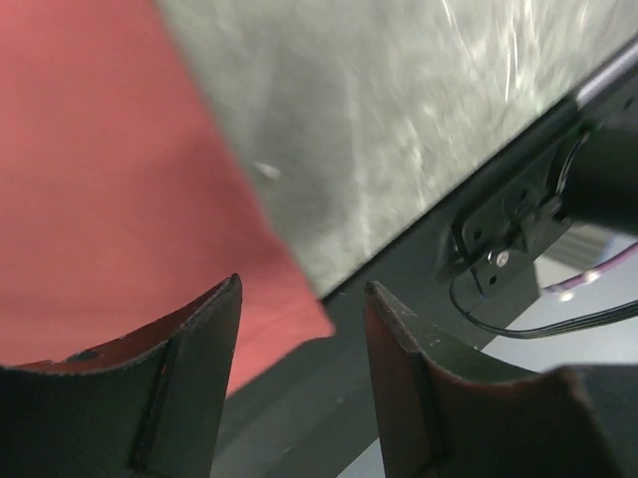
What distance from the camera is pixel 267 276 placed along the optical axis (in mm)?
189

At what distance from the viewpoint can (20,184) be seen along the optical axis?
0.134 meters

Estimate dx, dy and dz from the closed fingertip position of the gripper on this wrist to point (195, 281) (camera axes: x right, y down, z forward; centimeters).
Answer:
(-4.8, 0.0, 2.4)

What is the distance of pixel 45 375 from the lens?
0.045 metres

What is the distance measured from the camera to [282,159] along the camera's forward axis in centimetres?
17.2

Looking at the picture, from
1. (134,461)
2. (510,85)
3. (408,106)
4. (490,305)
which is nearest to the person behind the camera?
(134,461)

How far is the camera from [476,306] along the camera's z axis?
26.4 cm

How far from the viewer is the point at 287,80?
0.530 ft

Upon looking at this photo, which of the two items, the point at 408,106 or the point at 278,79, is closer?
the point at 278,79

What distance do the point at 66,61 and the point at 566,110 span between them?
10.38 inches

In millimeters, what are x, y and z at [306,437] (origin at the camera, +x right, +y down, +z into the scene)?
(-7, 119, 235)

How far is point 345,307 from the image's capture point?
0.215m

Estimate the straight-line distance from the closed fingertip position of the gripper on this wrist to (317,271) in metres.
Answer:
0.052

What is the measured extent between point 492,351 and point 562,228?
10.2 centimetres

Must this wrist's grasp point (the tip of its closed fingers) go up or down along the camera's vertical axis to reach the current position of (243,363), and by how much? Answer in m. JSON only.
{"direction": "down", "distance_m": 0.045}

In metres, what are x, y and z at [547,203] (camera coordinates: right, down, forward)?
(0.144, -0.024, 0.242)

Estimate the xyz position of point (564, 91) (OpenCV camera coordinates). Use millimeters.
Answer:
(152, -92, 237)

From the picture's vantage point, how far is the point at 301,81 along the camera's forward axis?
16.4cm

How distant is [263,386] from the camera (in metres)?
0.209

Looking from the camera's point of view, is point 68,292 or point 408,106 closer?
point 68,292

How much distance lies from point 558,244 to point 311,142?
220 mm

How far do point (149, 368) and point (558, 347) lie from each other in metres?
0.362

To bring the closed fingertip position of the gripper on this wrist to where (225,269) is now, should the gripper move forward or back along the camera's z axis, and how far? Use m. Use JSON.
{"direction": "forward", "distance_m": 0.029}

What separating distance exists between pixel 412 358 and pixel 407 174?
142 millimetres

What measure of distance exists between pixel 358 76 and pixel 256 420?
18.5 cm

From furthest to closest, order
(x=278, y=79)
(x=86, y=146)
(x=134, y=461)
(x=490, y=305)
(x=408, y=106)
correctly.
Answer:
1. (x=490, y=305)
2. (x=408, y=106)
3. (x=278, y=79)
4. (x=86, y=146)
5. (x=134, y=461)

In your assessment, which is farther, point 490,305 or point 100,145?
point 490,305
